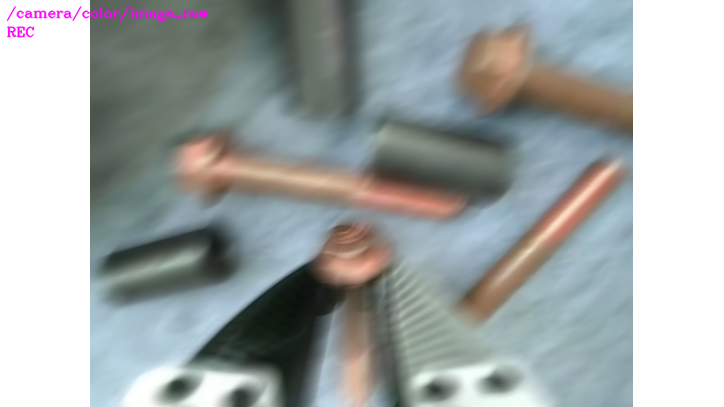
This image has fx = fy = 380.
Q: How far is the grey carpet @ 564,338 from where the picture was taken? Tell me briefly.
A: 5.4 inches.
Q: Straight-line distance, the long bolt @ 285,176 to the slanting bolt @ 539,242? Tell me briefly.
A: approx 2.9 inches
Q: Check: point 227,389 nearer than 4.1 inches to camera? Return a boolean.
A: True
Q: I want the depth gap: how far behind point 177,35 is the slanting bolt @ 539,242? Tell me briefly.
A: My estimate is 0.9 inches.
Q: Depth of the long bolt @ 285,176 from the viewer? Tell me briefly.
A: Estimated at 3.8 inches.
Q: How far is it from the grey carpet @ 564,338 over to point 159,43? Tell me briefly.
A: That's roughly 6.1 inches.
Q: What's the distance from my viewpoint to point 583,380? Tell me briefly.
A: 5.8 inches, roughly.
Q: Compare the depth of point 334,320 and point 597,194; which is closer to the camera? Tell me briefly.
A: Should be point 597,194.
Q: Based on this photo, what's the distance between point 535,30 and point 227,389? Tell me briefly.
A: Straight line: 4.0 inches.
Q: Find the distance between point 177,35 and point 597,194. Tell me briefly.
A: roughly 4.5 inches
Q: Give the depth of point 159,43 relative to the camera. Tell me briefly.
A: About 3.5 inches from the camera.
